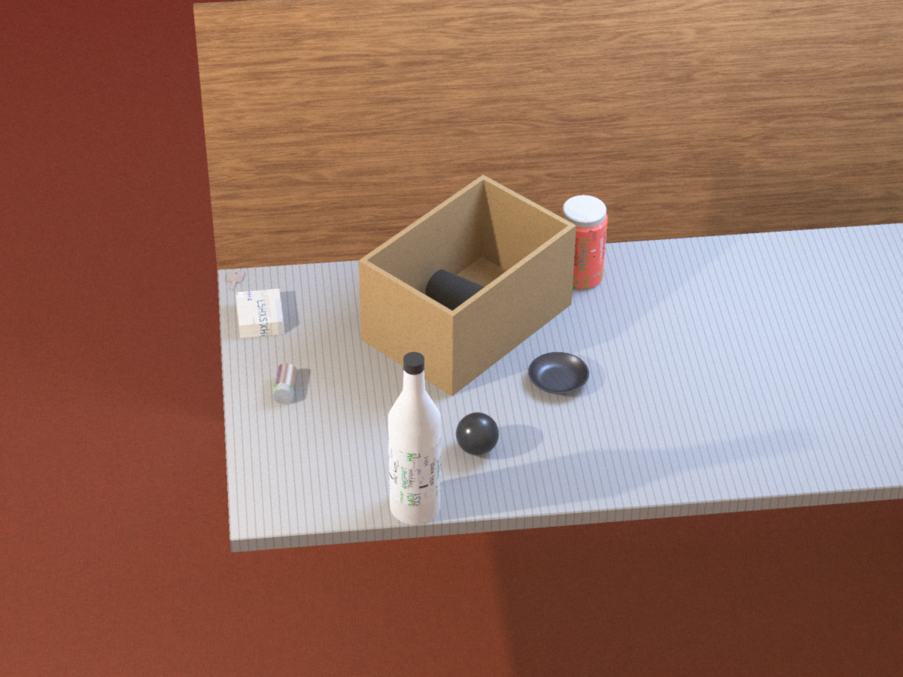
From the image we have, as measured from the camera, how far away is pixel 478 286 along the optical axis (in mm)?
3392

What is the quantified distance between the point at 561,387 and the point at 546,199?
0.726 m

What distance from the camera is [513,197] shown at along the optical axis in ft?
11.222

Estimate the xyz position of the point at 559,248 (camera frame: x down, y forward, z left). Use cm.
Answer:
(-14.5, 335.5, -17.4)

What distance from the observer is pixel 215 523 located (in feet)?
13.310

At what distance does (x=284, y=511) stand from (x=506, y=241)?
2.169ft

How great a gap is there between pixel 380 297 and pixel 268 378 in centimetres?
22.5

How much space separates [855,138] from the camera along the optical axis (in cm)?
394.5

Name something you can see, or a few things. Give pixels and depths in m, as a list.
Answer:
- box (259, 313): 3.410 m
- battery (284, 384): 3.280 m

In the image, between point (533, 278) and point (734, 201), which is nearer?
point (533, 278)

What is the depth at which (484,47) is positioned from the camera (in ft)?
12.175

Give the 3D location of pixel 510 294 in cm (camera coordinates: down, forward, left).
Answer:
(-7.0, 330.1, -9.4)

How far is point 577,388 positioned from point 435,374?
0.746 feet

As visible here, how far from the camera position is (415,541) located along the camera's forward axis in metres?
4.023

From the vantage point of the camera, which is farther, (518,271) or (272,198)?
(272,198)

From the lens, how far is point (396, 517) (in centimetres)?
311.2

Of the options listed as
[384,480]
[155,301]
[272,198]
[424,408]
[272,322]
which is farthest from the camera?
[155,301]

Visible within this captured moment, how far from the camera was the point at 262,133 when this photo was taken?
3782 millimetres
